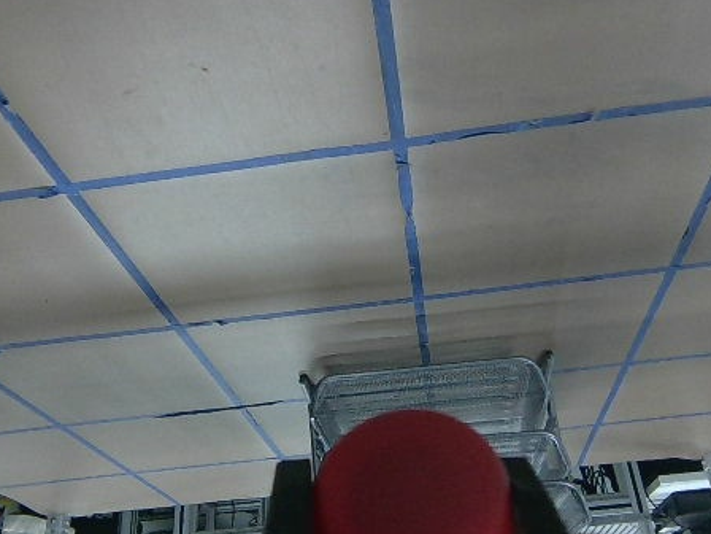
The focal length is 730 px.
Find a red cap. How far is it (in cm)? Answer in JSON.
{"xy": [411, 488], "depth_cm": 13.1}
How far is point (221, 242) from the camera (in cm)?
60.6
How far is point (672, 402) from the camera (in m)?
1.014
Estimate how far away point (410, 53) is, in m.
0.439
